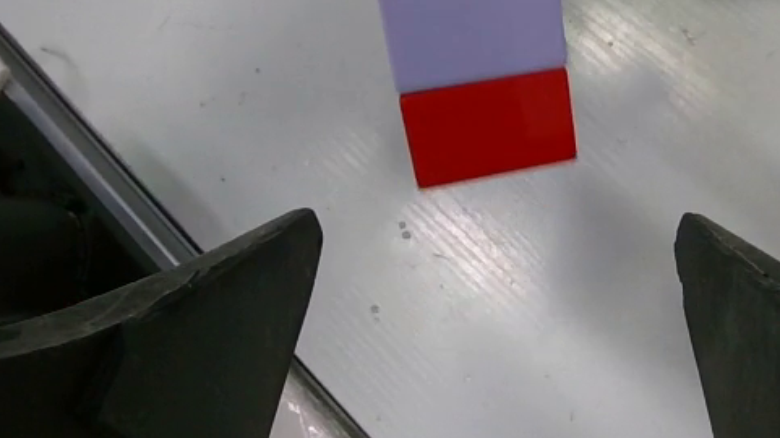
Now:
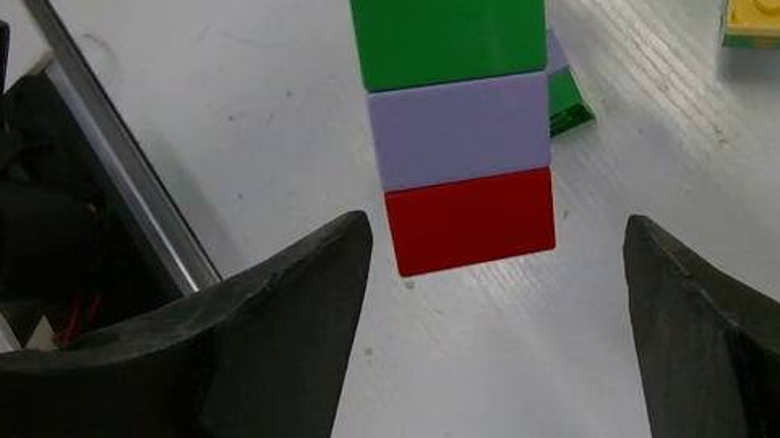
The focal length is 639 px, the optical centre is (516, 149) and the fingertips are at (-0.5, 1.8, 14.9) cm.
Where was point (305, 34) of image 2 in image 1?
[263, 11]
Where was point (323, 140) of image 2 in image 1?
[299, 109]
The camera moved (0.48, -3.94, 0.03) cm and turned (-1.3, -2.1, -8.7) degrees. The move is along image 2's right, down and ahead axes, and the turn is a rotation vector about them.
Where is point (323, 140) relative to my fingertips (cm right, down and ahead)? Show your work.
Match in image 1: (299, 109)
Lens distortion: small
Without the rotation = (299, 109) rotated by (1.3, 2.1, 8.7) degrees = (334, 65)
Parallax in y = 65 - 140 = -75 px
Pixels from centre = 65 - 149 = -84 px
Depth = (focal length * move down - pixels from centre * move ahead) / parallax = (639 * (-3.94) - (-84) * 0.03) / (-75) = (-2517.66 - (-2.52)) / (-75) = -2515.14 / (-75) = 33.5 cm
Right of the camera = (x - centre x) * depth / focal length = (323 - 516) * 33.5 / 639 = -10.1 cm
Down from the camera = (y - centre y) * depth / focal length = (140 - 149) * 33.5 / 639 = -0.5 cm
Offset = (right, down, depth) - fingertips = (-10.1, -0.5, 33.5) - (-0.5, 1.8, 14.9) = (-9.6, -2.3, 18.6) cm
If I closed now, would that point be between the fingertips? no
